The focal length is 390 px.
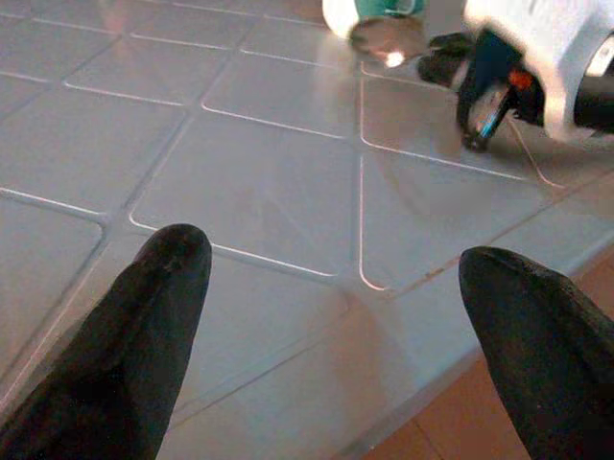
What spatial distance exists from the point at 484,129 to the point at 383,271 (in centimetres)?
11.0

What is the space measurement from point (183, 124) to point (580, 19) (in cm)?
20.6

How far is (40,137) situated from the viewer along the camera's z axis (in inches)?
8.54

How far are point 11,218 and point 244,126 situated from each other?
0.13 meters

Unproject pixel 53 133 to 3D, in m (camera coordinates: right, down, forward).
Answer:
(-0.145, -0.053, 0.220)

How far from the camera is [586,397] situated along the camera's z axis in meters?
0.06

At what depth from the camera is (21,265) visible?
0.491 feet

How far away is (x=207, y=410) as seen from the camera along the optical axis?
0.11 meters

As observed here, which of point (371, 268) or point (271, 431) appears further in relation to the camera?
point (371, 268)

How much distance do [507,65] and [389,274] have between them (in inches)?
4.85

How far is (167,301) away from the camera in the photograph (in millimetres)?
73

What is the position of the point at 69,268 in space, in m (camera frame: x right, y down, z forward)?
(-0.093, 0.017, 0.150)

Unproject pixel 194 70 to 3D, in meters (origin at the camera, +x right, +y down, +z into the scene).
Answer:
(-0.087, -0.119, 0.295)

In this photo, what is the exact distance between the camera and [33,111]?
0.779ft

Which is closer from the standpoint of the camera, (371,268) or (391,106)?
(371,268)

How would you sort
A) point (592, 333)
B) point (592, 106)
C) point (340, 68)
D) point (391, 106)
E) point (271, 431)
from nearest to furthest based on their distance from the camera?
point (592, 333)
point (271, 431)
point (592, 106)
point (391, 106)
point (340, 68)

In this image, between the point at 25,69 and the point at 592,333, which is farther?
the point at 25,69

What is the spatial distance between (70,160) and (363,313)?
0.556 ft

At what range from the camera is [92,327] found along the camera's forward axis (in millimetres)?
63

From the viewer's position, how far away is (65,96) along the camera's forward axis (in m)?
0.25

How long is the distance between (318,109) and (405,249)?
13.0 centimetres

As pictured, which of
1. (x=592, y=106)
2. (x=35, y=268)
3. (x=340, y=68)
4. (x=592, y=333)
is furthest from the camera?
(x=340, y=68)

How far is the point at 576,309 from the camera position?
0.07 metres
